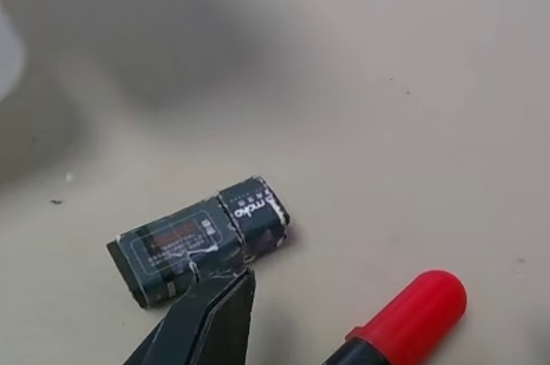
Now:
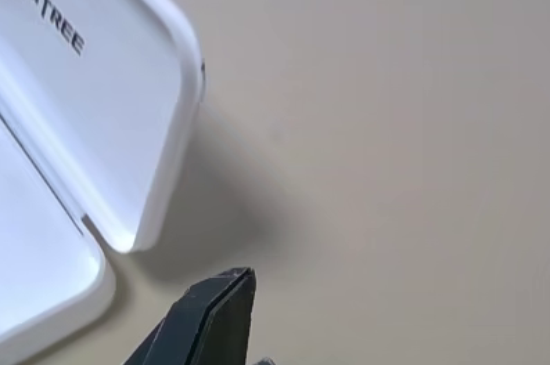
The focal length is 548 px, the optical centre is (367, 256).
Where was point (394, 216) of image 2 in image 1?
[420, 24]
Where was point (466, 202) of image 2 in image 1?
[509, 17]
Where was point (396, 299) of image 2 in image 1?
[420, 124]
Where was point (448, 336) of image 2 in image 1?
[480, 173]
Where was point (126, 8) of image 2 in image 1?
out of view
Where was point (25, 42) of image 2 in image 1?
out of view
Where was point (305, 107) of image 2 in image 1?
out of view
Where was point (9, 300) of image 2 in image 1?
out of view
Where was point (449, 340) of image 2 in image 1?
[481, 178]
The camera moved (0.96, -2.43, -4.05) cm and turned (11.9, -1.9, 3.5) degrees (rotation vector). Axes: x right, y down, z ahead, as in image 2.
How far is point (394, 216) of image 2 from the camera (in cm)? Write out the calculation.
Match in image 1: (420, 24)
Lens distortion: small
Corrected for the turn = (420, 24) rotated by (-11.9, 1.9, -3.5) degrees = (424, 145)
Parallax in y = 145 - 216 = -71 px
Pixels from centre = 145 - 256 = -111 px
Depth = (focal length * move down - pixels from centre * move ahead) / parallax = (548 * (-2.43) - (-111) * (-4.05)) / (-71) = (-1331.64 - 449.55) / (-71) = -1781.19 / (-71) = 25.1 cm
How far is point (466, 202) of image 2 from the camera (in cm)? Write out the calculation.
Match in image 1: (509, 17)
Lens distortion: small
Corrected for the turn = (509, 17) rotated by (-11.9, 1.9, -3.5) degrees = (508, 133)
Parallax in y = 133 - 202 = -69 px
Pixels from centre = 133 - 256 = -123 px
Depth = (focal length * move down - pixels from centre * move ahead) / parallax = (548 * (-2.43) - (-123) * (-4.05)) / (-69) = (-1331.64 - 498.15) / (-69) = -1829.79 / (-69) = 26.5 cm
